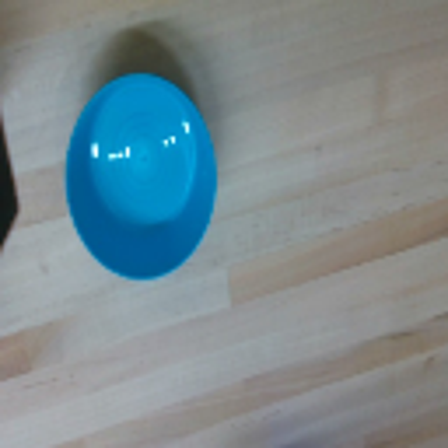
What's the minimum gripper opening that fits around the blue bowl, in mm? Approximately 118 mm.
